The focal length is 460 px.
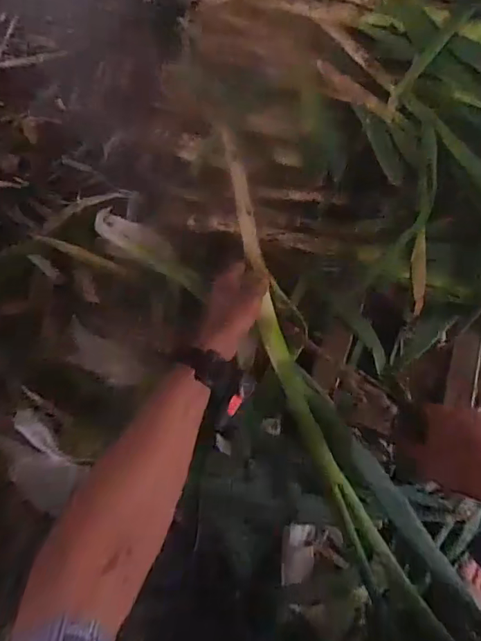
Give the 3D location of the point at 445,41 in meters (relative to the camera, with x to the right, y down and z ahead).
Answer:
(0.247, -0.336, 0.473)

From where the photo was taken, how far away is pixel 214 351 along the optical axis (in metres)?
0.528

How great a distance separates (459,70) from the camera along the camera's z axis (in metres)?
0.486

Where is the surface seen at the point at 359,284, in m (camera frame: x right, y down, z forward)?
(0.177, -0.056, 0.654)

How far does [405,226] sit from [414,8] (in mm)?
276

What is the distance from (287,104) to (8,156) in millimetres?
901

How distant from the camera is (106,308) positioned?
1105mm

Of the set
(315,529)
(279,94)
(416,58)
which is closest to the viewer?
(416,58)

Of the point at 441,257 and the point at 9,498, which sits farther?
the point at 9,498

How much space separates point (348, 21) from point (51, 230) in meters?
0.858

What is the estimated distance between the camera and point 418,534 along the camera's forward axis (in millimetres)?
611

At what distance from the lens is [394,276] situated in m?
0.642

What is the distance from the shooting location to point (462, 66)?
48.1 centimetres

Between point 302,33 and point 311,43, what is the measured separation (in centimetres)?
2.2

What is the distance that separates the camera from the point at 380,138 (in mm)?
567

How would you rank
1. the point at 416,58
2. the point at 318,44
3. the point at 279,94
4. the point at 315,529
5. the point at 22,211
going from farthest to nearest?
the point at 22,211 → the point at 315,529 → the point at 279,94 → the point at 318,44 → the point at 416,58

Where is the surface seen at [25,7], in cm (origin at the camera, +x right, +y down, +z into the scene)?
(-78.3, -114.7, 159.8)

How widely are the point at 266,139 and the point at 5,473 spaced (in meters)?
0.767

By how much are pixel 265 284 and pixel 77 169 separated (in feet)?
2.832

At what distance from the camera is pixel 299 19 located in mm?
602

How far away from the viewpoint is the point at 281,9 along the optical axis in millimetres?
608

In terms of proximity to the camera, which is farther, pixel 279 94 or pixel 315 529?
pixel 315 529
